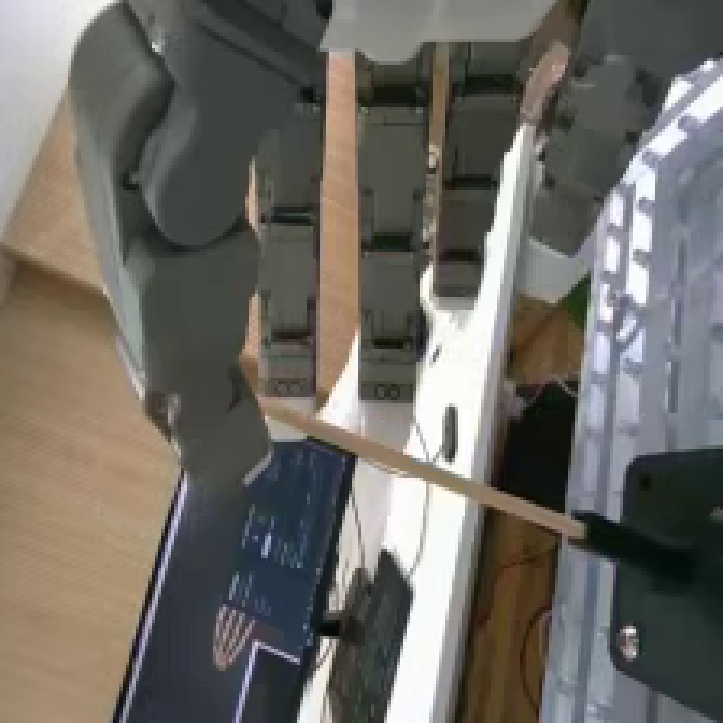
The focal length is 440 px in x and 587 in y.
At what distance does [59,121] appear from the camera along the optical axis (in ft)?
8.212

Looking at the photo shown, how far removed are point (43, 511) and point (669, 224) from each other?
2908mm

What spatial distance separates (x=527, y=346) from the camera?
76.12 inches

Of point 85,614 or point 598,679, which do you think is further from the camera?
point 85,614

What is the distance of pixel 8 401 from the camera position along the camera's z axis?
7.911 ft

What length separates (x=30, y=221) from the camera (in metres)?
2.390

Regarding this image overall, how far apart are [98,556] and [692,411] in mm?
2770

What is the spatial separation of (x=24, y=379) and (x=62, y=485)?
0.509 metres

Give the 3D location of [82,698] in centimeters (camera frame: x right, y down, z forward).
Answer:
(-143.6, 129.3, 222.0)

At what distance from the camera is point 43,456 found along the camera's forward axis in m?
2.389

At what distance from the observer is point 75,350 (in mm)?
2504

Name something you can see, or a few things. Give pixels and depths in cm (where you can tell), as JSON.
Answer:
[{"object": "chopstick", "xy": [434, 472]}, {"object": "black bracket", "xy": [653, 556], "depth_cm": 16.8}]

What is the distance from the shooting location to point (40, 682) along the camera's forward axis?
2210mm

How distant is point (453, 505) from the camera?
573 millimetres

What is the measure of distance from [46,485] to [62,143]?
4.731 feet

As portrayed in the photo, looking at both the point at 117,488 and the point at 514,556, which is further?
the point at 117,488

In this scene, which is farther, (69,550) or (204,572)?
(69,550)

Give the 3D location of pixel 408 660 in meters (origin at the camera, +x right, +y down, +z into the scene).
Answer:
(0.056, 0.302, 0.587)
